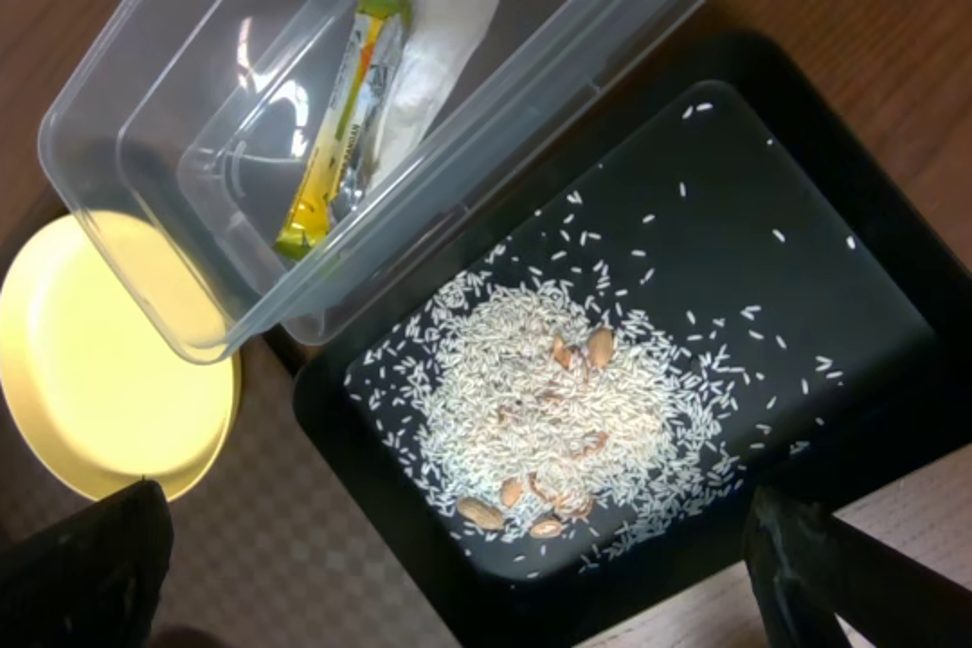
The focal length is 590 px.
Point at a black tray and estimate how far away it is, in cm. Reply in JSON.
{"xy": [929, 348], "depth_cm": 24.8}
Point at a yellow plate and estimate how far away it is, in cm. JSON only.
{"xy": [121, 411], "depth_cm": 38.1}
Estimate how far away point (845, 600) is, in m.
0.07
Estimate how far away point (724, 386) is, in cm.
27.4
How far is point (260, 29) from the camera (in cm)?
29.1
